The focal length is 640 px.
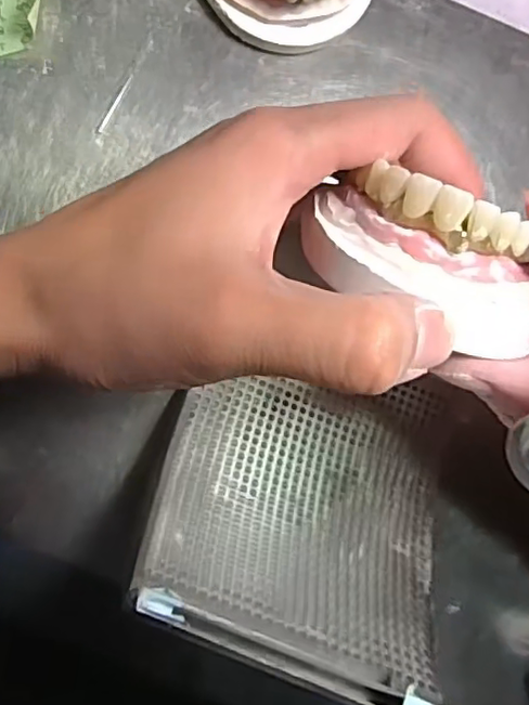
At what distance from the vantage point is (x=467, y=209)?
154 mm

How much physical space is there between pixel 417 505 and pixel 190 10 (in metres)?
0.207

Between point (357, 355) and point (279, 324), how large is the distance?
1.7cm

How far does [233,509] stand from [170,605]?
0.164 ft

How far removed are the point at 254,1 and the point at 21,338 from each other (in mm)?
158

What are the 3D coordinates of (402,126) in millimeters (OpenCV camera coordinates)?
(35, -59, 164)

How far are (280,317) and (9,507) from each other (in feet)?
0.512

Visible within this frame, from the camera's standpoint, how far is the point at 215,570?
0.208 meters

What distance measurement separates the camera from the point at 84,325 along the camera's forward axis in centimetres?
14.8

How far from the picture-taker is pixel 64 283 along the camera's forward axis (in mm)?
150

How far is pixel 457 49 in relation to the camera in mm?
262

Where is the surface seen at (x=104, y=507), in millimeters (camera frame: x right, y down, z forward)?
(-61, 55, 246)

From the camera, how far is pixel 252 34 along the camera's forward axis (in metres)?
0.234

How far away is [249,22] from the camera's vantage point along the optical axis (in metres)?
0.232

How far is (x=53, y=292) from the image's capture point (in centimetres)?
15.1

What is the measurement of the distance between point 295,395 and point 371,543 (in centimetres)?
5.4

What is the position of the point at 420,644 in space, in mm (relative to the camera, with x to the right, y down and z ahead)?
(45, 87, 225)

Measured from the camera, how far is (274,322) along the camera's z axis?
135 mm
